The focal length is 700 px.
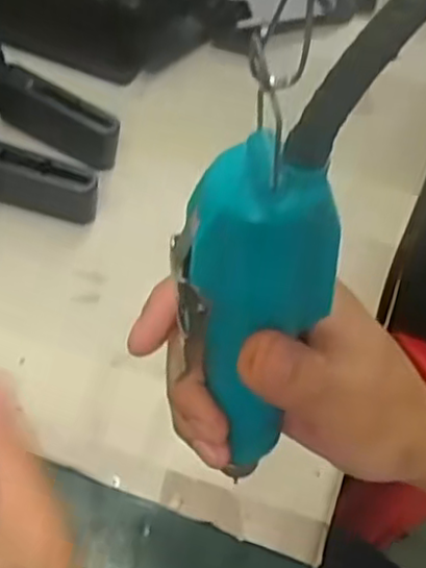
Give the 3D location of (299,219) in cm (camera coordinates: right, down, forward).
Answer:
(2.3, -1.7, 20.5)

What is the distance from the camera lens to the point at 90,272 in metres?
0.50

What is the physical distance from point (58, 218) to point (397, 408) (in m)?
0.33

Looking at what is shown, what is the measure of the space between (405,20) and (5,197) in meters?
0.39

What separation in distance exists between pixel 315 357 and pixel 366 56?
10.0 centimetres

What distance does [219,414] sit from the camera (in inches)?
11.18

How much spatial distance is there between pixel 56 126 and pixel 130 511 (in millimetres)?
308

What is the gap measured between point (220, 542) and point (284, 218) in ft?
0.89

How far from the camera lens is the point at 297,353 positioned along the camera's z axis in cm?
23.7

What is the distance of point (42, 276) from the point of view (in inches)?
19.55

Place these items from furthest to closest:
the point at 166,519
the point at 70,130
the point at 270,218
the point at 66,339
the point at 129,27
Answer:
the point at 129,27 → the point at 70,130 → the point at 66,339 → the point at 166,519 → the point at 270,218

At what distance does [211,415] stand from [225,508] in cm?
16.0

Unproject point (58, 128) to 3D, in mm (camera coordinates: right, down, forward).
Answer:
(-122, -118, 559)

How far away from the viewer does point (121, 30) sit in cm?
62.9

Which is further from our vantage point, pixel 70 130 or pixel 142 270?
pixel 70 130

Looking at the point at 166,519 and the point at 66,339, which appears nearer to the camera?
the point at 166,519

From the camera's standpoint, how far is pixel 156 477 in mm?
424

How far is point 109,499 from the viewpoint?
41.0 cm

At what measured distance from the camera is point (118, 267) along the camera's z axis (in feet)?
1.65

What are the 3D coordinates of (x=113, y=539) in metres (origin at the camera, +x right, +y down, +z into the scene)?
(-0.060, 0.154, 0.400)

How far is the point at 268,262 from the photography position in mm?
216

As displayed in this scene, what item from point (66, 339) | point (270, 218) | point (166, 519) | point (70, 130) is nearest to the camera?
point (270, 218)
